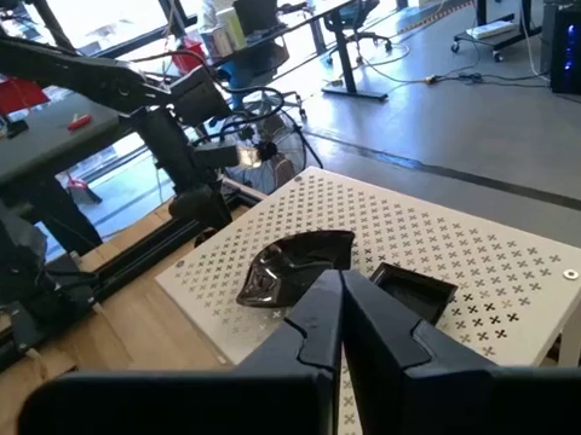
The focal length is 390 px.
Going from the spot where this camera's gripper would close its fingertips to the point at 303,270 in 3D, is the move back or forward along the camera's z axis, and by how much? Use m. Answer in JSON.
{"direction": "forward", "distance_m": 0.211}

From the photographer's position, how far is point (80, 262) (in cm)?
77.9

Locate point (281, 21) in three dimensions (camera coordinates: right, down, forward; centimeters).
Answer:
(-5.9, -134.8, 267.6)

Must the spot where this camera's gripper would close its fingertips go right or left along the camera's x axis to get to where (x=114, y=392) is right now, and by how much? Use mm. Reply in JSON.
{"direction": "left", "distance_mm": 31}

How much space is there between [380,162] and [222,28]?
1224 millimetres

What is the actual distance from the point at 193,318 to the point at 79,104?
3.937ft

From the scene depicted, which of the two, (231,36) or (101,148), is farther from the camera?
(231,36)

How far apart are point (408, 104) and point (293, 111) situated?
1.012 metres

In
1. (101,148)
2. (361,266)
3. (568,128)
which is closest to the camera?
(361,266)

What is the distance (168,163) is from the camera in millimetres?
557

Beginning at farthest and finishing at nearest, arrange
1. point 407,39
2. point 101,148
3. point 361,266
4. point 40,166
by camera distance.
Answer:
point 407,39 → point 101,148 → point 40,166 → point 361,266

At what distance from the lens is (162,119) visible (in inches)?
21.06

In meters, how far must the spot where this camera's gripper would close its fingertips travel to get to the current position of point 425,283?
0.194

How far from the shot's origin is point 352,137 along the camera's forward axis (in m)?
2.788

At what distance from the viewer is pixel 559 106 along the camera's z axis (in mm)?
2277

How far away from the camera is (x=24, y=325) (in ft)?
2.086

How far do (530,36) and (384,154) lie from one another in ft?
6.089

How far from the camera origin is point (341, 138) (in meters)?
2.820

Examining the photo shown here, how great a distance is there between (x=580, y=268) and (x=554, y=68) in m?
2.740

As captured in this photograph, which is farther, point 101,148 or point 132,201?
point 132,201

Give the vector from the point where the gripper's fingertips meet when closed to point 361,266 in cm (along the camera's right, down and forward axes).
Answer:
(4.6, 2.4, 22.6)

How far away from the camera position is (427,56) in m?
3.611

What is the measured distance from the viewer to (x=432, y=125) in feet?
8.481

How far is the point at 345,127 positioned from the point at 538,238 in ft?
9.020

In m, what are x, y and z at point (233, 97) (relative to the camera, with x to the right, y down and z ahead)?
(-0.380, -0.803, 2.627)

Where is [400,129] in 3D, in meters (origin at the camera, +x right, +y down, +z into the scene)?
(0.757, -0.604, 2.663)
